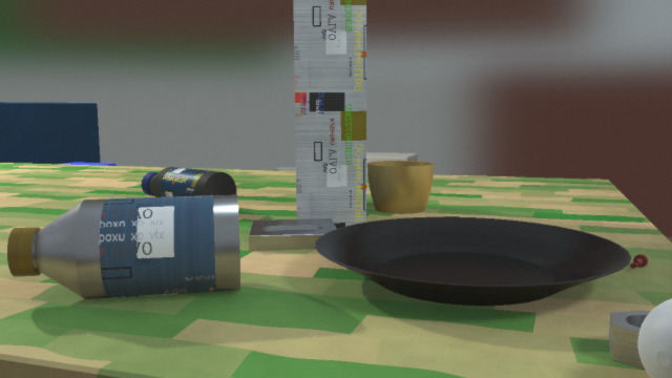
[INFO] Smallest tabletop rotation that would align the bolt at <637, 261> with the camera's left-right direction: 49 deg
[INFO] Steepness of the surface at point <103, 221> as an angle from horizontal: 46 deg
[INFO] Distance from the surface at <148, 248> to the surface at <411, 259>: 7.7 inches
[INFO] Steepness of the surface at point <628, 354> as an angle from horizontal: 90 deg
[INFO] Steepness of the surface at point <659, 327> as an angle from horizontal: 59 deg
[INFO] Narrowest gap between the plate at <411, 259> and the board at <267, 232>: 1.0 inches
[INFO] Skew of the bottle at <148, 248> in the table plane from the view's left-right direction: 11 deg
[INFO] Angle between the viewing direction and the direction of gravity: 82 deg
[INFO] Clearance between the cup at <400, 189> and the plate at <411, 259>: 5.8 inches
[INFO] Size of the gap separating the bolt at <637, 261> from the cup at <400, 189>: 10.3 inches
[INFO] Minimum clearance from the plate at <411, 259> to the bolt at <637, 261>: 1.0 inches
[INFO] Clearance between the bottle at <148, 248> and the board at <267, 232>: 3.1 inches
